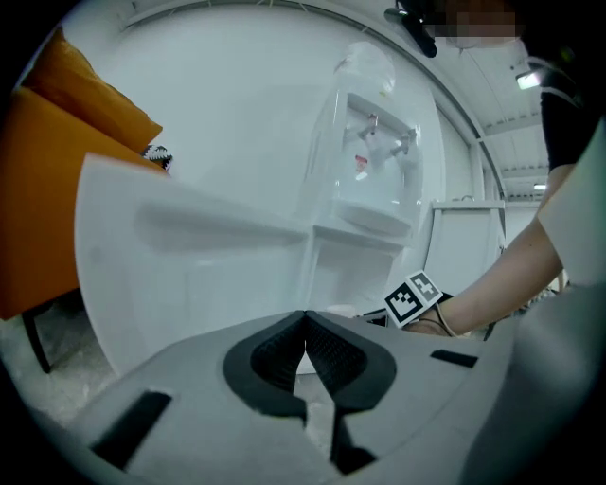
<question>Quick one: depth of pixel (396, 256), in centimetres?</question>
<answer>35.8 cm.</answer>
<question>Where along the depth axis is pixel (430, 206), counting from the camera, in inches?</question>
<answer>32.5 in.</answer>
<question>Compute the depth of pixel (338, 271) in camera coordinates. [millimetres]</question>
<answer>326 mm.</answer>
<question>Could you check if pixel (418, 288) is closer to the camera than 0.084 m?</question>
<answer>No.</answer>
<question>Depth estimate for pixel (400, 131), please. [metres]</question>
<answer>0.292 m.</answer>
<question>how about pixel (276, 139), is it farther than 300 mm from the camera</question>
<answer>Yes.</answer>
